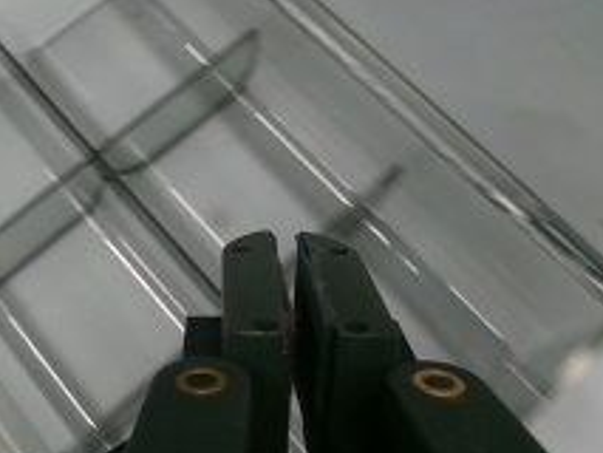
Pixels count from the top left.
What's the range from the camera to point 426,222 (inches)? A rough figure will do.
approximately 7 in

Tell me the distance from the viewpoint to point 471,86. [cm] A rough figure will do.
approximately 21 cm

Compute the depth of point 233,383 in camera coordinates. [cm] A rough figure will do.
approximately 7 cm

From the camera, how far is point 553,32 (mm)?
approximately 213 mm

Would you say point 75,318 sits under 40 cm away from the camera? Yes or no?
yes

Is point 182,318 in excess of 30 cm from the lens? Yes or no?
no

